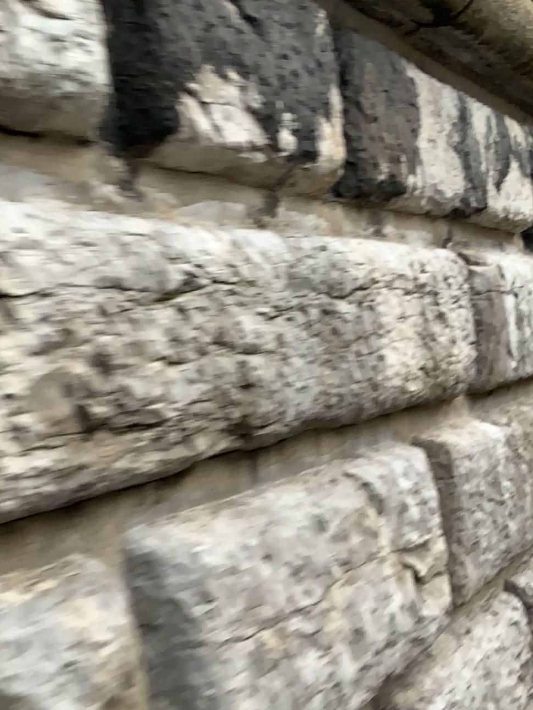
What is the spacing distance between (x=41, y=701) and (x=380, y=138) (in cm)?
131

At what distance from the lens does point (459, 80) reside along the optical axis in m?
2.29

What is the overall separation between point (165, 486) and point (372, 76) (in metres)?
1.00

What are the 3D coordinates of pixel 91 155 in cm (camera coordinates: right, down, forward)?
(-23, -26, 115)

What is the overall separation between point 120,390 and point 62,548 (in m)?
0.19

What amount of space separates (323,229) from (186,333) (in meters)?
0.59

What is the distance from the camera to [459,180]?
2159mm

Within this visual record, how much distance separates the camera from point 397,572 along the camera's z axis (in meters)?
1.59

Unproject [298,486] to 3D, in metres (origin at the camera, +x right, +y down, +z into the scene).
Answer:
(0.05, 0.21, 1.41)

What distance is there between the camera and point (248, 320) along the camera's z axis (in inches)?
50.1

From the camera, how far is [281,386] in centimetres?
133

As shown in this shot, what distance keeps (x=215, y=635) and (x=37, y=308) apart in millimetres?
485

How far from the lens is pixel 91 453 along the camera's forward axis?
100 centimetres

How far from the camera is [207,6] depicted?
1.31m

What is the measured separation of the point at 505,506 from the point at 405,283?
2.43 feet

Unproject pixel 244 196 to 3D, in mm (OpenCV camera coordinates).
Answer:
(-37, -263, 1474)

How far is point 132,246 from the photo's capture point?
1080 millimetres

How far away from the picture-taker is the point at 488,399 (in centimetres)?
234
